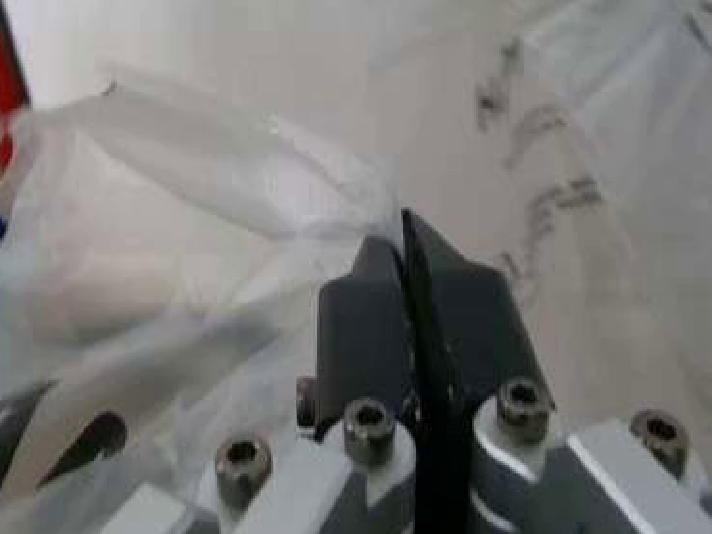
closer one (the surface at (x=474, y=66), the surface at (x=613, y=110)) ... surface at (x=613, y=110)
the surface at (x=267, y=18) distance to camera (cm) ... 45.1
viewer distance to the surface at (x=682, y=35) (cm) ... 26.7
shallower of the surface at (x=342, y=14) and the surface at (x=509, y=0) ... surface at (x=509, y=0)
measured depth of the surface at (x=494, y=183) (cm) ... 35.6
